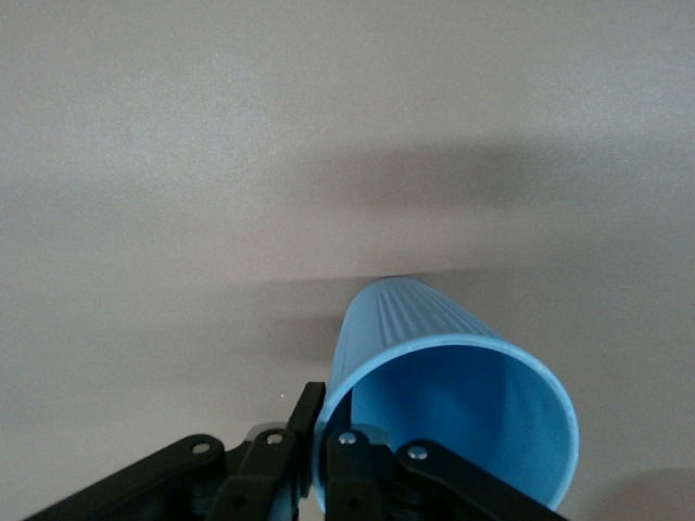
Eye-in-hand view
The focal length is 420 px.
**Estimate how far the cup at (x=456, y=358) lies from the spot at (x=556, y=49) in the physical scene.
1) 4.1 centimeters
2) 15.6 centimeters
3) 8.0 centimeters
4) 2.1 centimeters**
2

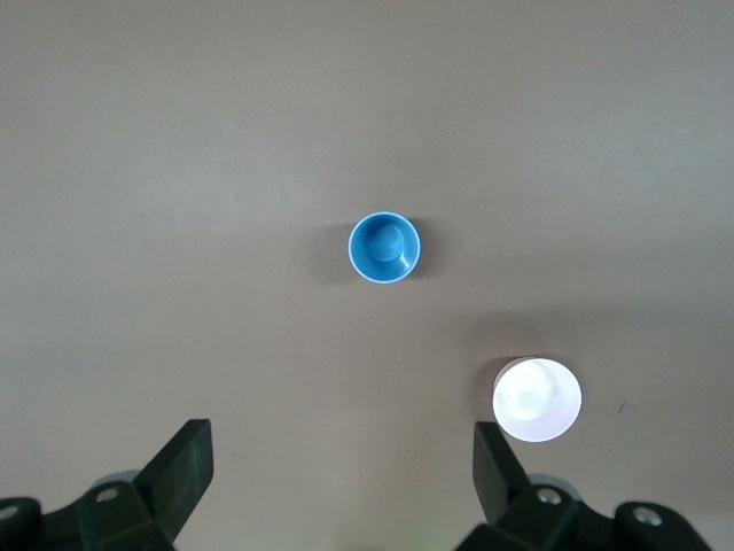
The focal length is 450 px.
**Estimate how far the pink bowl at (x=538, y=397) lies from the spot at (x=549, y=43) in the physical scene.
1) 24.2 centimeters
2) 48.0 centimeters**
2

